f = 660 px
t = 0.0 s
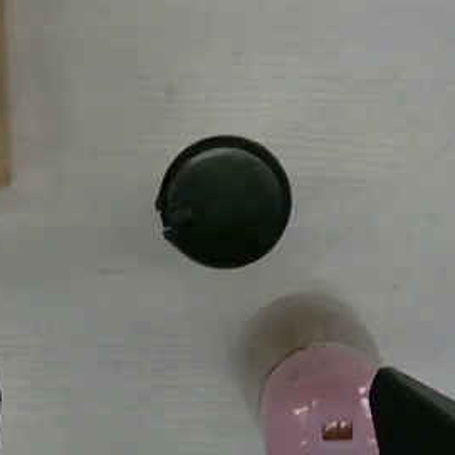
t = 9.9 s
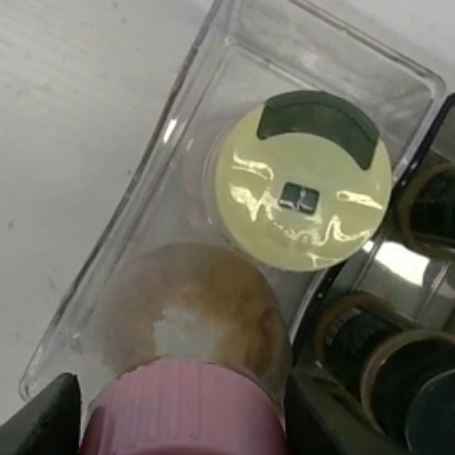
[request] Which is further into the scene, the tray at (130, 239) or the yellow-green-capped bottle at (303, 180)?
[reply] tray
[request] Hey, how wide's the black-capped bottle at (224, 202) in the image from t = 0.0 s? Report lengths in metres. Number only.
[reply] 0.041
